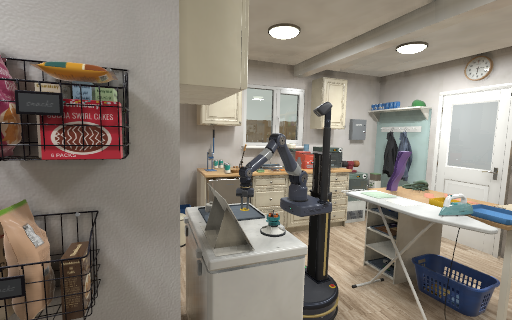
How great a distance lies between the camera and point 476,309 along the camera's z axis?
2.090 metres

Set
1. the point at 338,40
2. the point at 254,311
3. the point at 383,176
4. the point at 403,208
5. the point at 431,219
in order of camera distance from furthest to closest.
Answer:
the point at 383,176 > the point at 338,40 > the point at 403,208 > the point at 431,219 > the point at 254,311

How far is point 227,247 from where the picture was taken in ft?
4.308

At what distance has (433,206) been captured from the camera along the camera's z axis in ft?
6.852

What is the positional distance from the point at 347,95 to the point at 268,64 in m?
1.552

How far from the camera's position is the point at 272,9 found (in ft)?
7.554

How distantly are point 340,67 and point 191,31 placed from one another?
363.0 centimetres

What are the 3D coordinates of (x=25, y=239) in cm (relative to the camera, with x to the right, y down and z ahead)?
(-63.4, 21.9, 72.6)

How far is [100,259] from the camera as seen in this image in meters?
0.936

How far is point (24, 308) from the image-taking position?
2.424 feet

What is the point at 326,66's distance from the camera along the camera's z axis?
3.475 m

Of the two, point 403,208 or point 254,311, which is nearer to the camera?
point 254,311

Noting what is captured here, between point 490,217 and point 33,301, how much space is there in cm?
247.5

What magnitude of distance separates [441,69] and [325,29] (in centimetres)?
224.3

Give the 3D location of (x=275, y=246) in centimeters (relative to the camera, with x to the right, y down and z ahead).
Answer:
(9.9, 44.1, 134.5)

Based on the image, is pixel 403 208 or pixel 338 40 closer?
pixel 403 208

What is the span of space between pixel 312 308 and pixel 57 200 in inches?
65.66

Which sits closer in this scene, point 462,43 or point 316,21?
point 316,21

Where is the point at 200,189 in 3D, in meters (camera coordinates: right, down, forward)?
(-0.733, 0.390, 3.488)

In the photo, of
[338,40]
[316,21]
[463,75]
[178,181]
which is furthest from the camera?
[463,75]

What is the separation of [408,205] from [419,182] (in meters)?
0.877

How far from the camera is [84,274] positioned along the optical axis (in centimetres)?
76.3

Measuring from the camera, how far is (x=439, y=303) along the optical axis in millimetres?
2275
